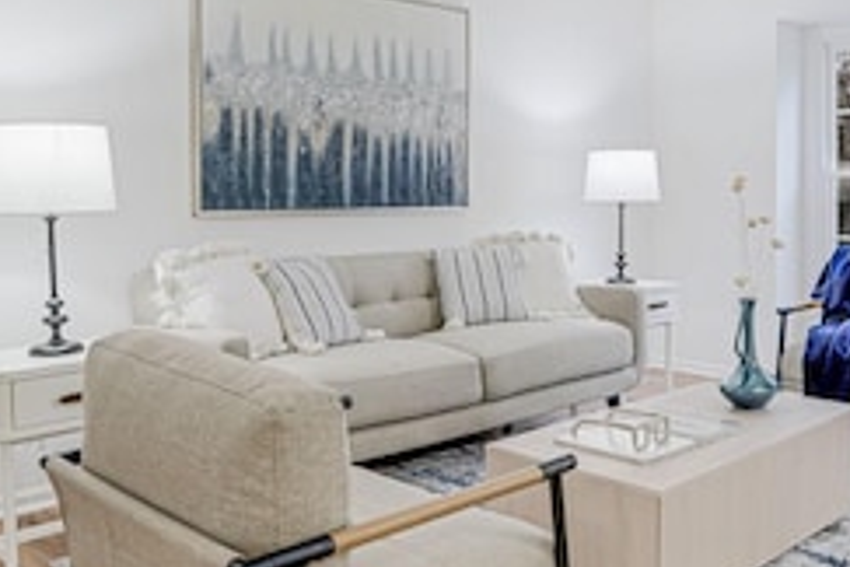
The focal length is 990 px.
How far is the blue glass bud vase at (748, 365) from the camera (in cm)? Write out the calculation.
Opposite edges: (756, 299), (732, 408)
Actual size ≈ 37.2 cm
Size in the image = √((756 − 732)² + (408 − 299)²) = 112 px
Distance = focal length × actual size / size in the image = 990 × 37.2 / 112 = 328.8 cm
